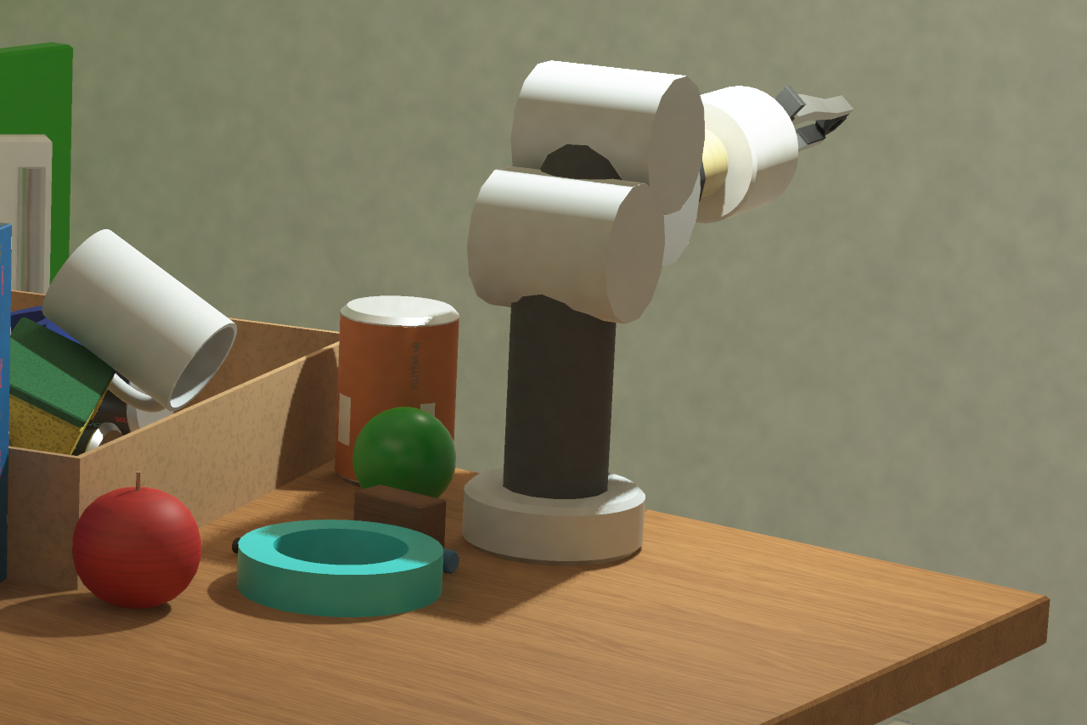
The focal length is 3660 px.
Estimate depth: the can at pixel column 393, row 365. Give it in m.
Answer: 2.25 m
Pixel column 407, row 525 is it farther from camera than pixel column 693, row 501?
Answer: No
Is it pixel column 312, row 356 or pixel column 303, row 313 that's farther from the camera?
Answer: Pixel column 303, row 313
quick q: the ball at pixel column 405, row 452 under 2.9 m from the cam?
Answer: Yes
how far is it the can at pixel column 393, row 365 to the ball at pixel column 405, row 452
Give it in m.
Answer: 0.08 m
